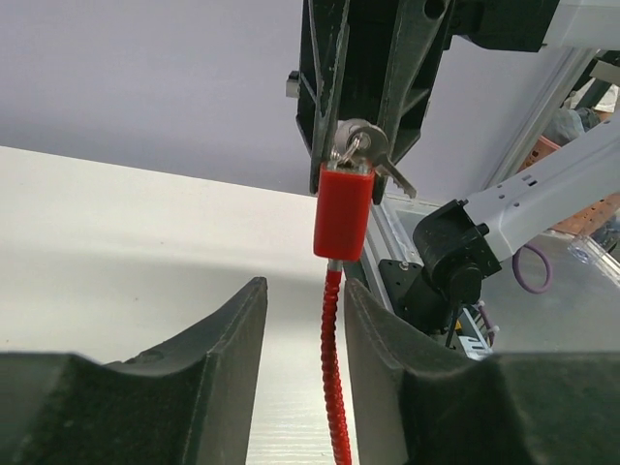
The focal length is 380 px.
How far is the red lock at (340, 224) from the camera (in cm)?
12.7
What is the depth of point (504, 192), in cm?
38.6
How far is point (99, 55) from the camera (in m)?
0.529
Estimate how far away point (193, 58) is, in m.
0.550
